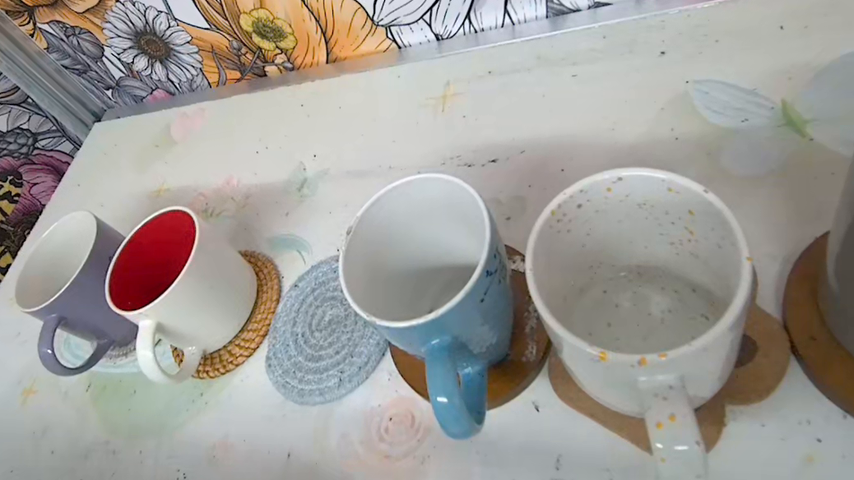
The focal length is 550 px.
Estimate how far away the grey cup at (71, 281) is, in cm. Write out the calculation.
Actual span ≈ 13.7 cm
Opposite edges: (62, 218), (84, 371)
Span in pixels = √((84 − 62)² + (371 − 218)²) = 155 px
Depth = focal length × actual span ÷ span in pixels = 550 × 13.7 ÷ 155 = 48.6 cm
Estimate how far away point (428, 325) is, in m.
0.257
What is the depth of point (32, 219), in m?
0.753
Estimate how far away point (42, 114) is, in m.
0.774
